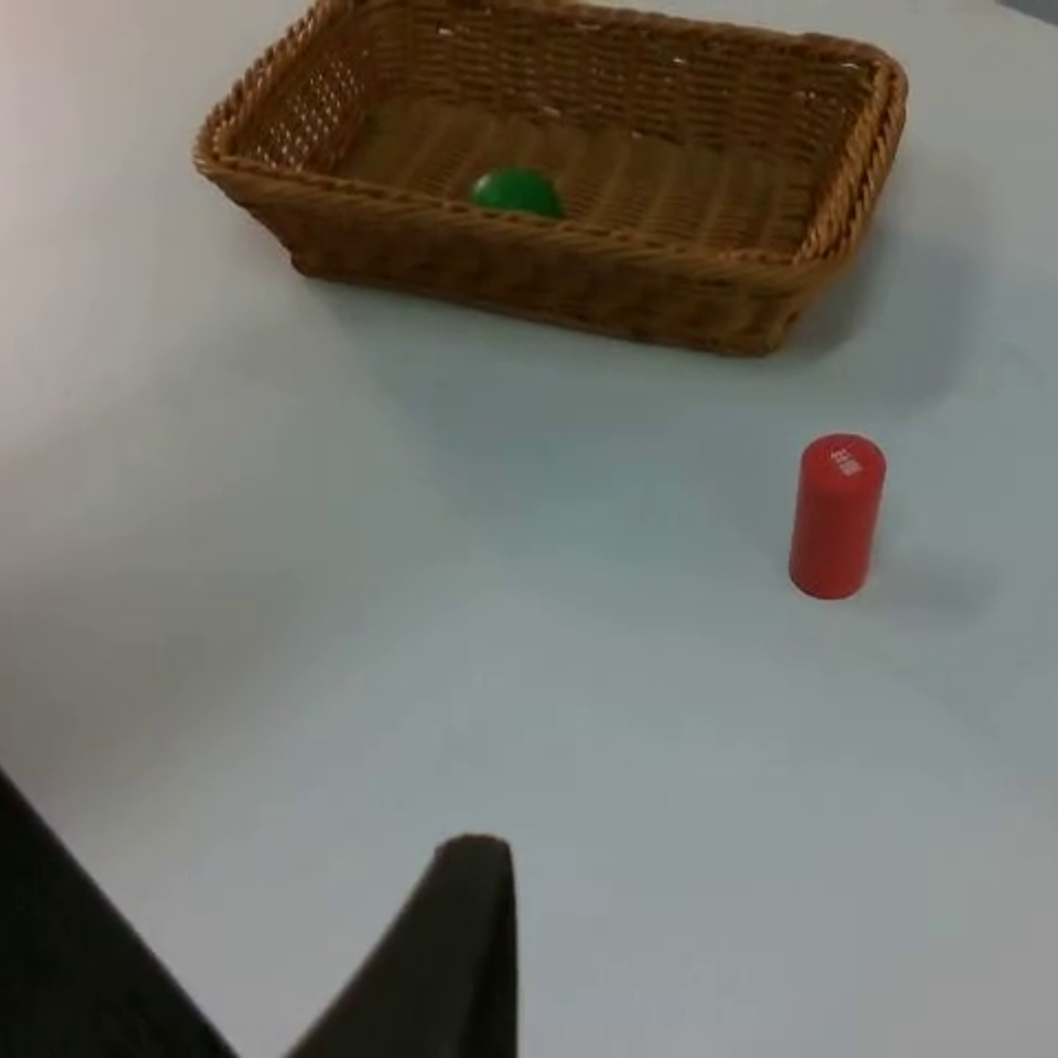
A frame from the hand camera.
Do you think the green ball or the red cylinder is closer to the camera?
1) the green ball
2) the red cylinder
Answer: 2
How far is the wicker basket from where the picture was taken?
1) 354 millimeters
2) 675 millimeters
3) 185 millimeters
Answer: 2
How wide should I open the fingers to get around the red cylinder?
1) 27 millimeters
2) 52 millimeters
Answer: 1
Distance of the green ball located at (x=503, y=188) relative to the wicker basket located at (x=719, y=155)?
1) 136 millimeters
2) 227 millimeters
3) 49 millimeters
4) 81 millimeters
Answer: 1
